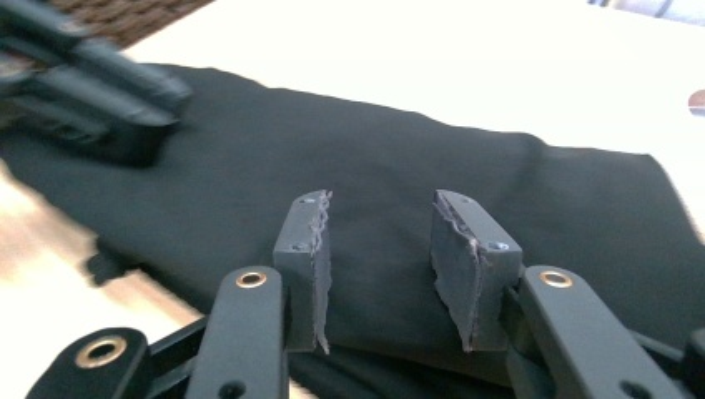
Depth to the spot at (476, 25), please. 27.7 cm.
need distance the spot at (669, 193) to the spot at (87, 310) 25.7 cm.
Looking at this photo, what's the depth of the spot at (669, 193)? 13.5 cm.
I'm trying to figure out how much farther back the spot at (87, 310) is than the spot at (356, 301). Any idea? 7.2 cm.
